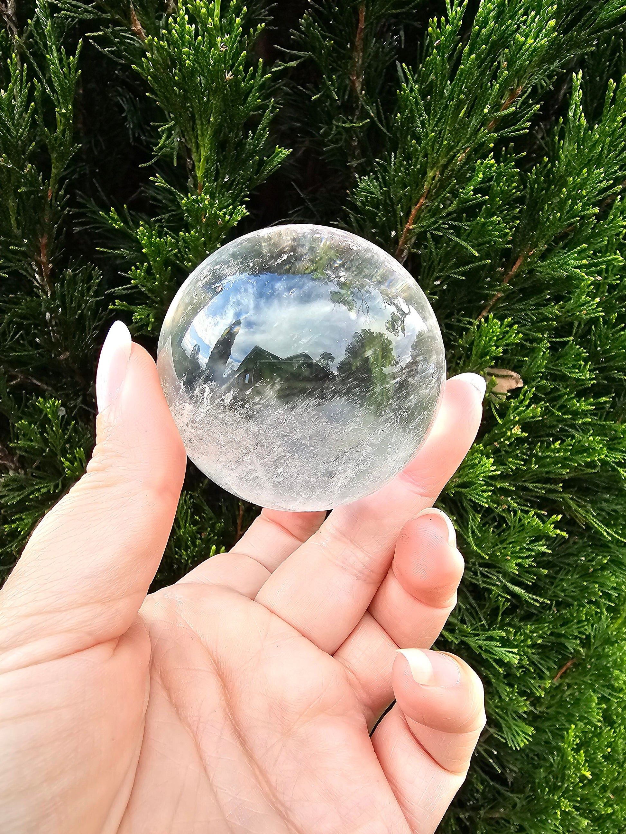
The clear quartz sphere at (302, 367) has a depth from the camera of 0.191 m.
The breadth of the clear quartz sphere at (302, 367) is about 0.062 m.
